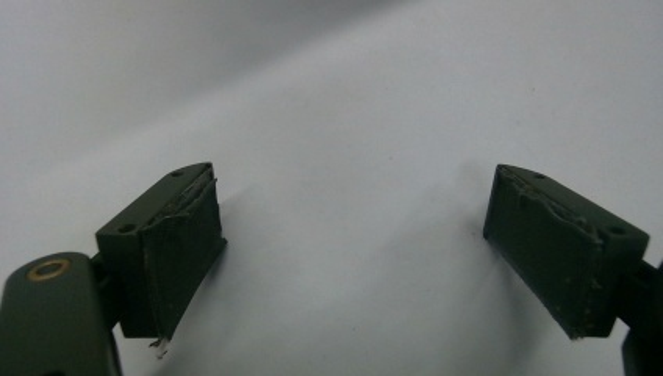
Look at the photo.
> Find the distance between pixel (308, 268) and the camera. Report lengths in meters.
0.098 m
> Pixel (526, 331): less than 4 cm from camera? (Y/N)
N
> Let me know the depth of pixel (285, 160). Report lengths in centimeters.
11.3 cm
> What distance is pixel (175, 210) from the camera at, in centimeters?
6.9 cm
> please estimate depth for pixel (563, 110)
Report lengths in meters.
0.124 m
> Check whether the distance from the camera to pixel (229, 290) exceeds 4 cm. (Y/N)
Y
